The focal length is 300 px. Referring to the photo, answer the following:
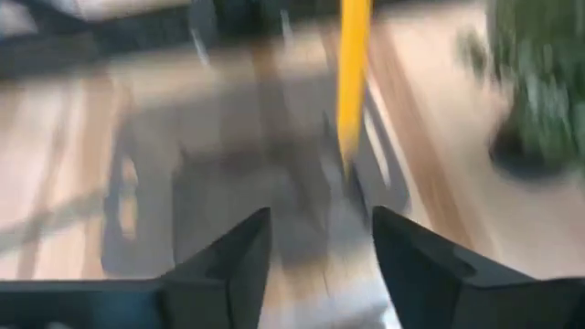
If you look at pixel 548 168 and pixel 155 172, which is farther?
pixel 155 172

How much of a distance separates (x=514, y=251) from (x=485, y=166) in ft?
0.26

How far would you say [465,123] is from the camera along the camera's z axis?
11.68 inches

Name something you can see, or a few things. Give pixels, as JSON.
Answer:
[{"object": "yellow pencil", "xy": [352, 74]}]

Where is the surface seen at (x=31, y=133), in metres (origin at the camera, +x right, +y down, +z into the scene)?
(-0.300, -0.037, 0.336)

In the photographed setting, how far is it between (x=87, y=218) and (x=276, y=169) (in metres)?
0.19

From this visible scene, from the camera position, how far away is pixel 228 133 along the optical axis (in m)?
0.31

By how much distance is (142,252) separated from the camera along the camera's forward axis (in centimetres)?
26.3

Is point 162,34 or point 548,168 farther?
point 162,34

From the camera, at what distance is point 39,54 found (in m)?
0.37

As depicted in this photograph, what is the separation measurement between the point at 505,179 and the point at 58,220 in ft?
1.39

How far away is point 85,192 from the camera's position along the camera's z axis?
11.64 inches

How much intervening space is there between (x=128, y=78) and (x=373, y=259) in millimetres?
348

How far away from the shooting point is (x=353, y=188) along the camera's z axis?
275mm

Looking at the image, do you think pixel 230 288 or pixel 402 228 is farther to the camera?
pixel 402 228

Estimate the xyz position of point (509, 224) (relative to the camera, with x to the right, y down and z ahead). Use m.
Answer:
(0.184, 0.049, 0.250)

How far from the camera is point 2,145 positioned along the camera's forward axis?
1.085 feet

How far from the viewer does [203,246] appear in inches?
10.29
